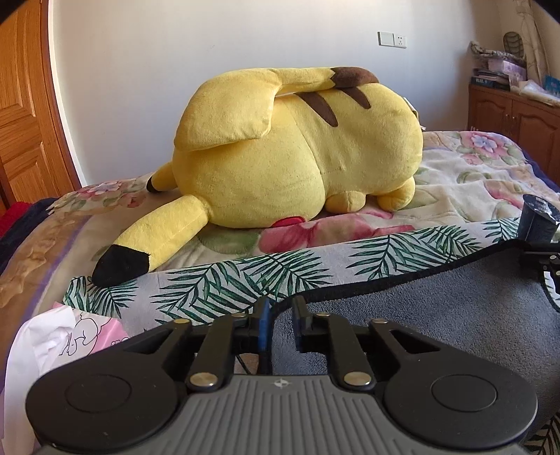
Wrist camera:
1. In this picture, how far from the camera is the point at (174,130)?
Somewhere near 121.8cm.
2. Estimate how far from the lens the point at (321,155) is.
Its depth is about 33.4cm.
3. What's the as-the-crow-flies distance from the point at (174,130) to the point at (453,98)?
Around 167.0cm, point to point.
